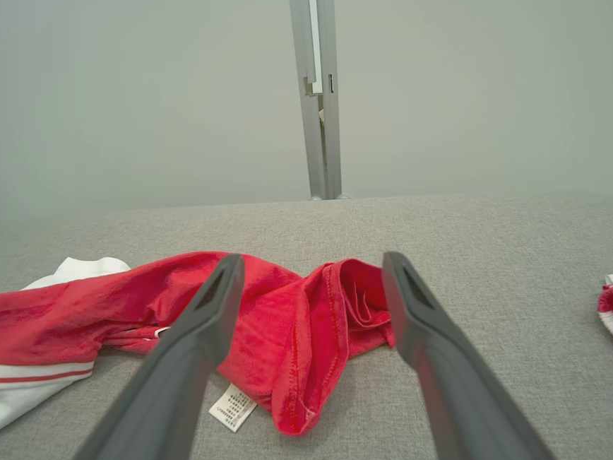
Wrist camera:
What distance separates the spot at pixel (30, 234) from the camera (millimetres)? Just the number.
Answer: 513
Pick the farther one: the spot at pixel (282, 245) or the garment at pixel (287, 321).
Answer: spot at pixel (282, 245)
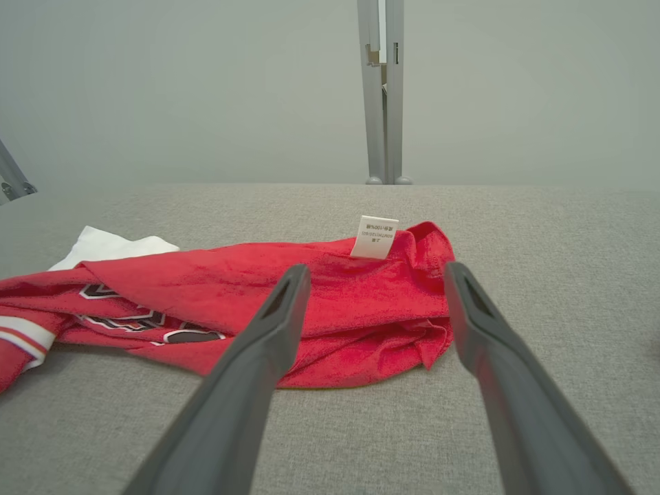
What distance separates the spot at pixel (17, 401) from the camera (millimetres)? Just the number.
Answer: 254
Pick the farther one: the garment at pixel (255, 289) or the grey metal post at pixel (382, 90).
Answer: grey metal post
